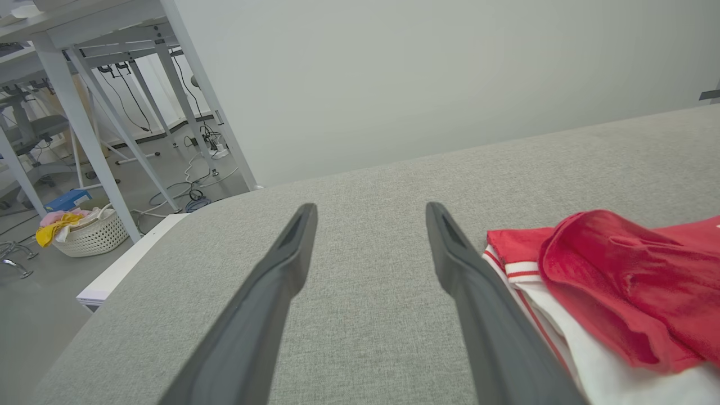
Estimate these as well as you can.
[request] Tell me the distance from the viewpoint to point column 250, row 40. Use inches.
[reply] 22.0 in from the camera.
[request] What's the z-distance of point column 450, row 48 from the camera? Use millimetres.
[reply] 563 mm, roughly.
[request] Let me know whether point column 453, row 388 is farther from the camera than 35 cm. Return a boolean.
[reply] False
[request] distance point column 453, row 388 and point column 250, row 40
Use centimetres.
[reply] I get 65.3 cm.
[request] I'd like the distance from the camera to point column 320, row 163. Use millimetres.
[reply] Around 714 mm.
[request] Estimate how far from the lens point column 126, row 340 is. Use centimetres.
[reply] The camera is 25.5 cm from point column 126, row 340.
